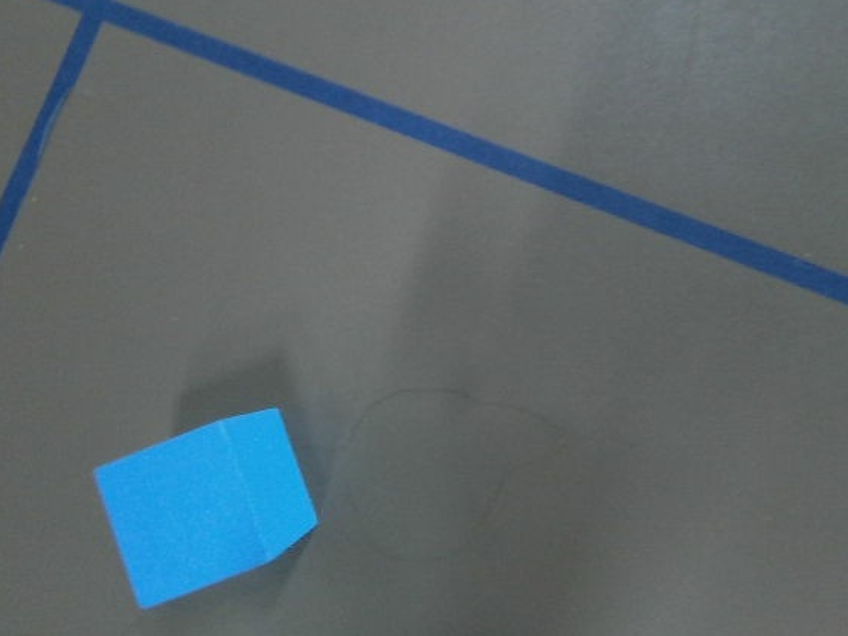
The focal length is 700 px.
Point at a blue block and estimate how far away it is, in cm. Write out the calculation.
Position in the image: (211, 502)
Edges: (182, 435), (233, 574)
Size in pixels = √((233 − 182)² + (574 − 435)²) = 148 px
Physical size ≈ 4.8 cm
Distance from the camera = focal length × physical size ÷ size in pixels = 700 × 4.8 ÷ 148 = 22.7 cm
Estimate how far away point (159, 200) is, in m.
0.294
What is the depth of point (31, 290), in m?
0.296
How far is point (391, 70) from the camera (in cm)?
28.9
